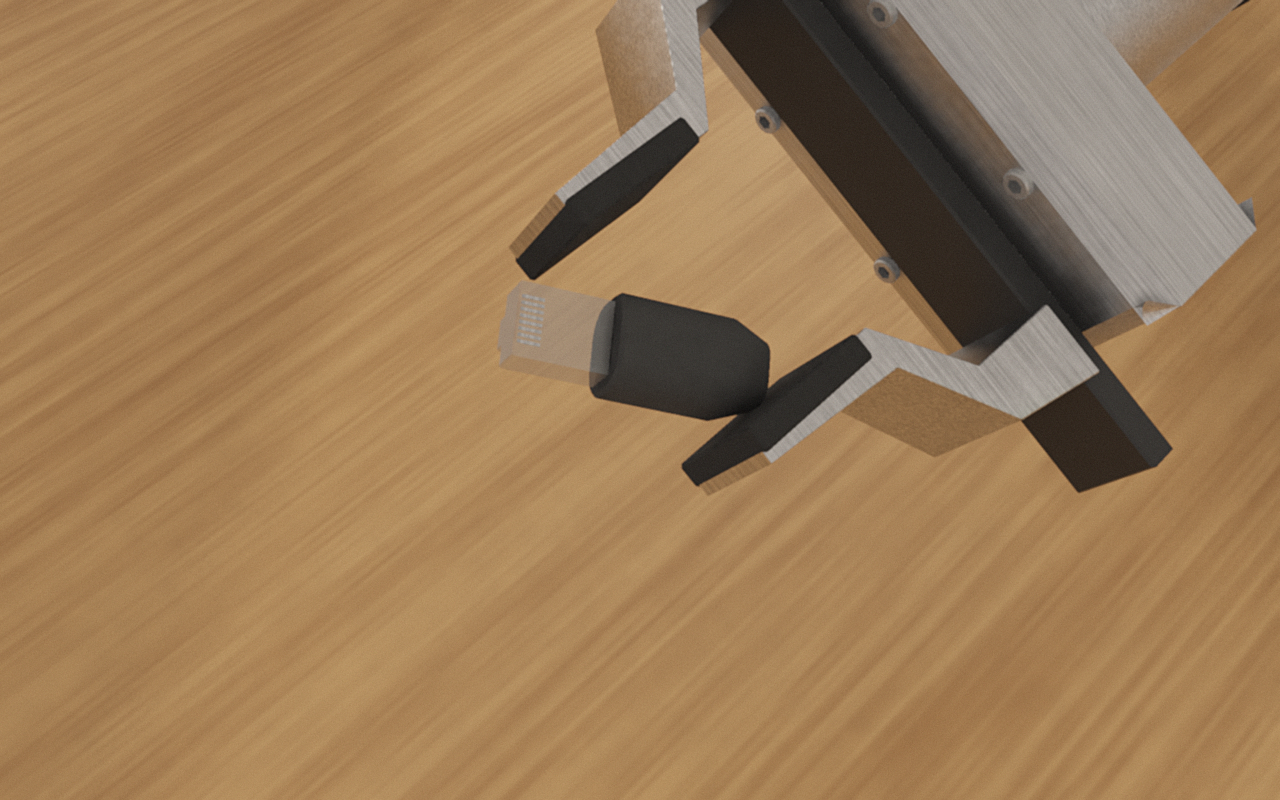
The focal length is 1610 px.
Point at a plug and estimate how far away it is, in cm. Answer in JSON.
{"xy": [636, 351], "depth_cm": 23.3}
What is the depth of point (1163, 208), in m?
0.251
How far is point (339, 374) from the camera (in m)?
0.377
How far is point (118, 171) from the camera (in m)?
0.432
